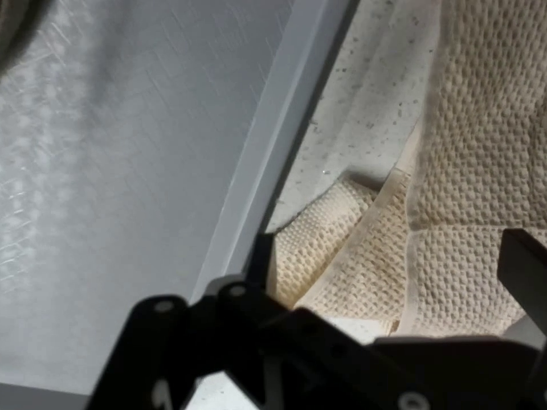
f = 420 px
### Given the spot at (498, 349) and the beige towel seen at (483, 171), return the one farther from the camera. Reply in plain English.
Looking at the spot at (498, 349) and the beige towel seen at (483, 171), the one further back is the beige towel seen at (483, 171).

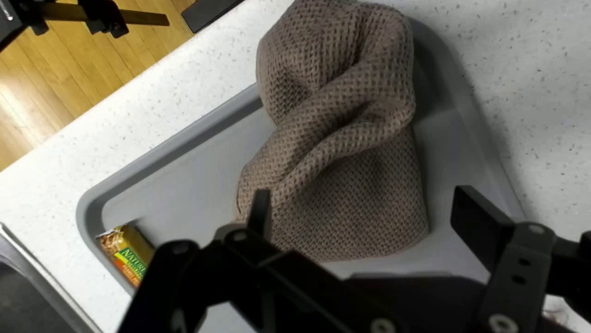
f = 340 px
### Given the spot at (192, 204) and the towel seen at (341, 139), return the one farther from the camera. Reply in plain English.
Looking at the spot at (192, 204) and the towel seen at (341, 139), the one further back is the spot at (192, 204).

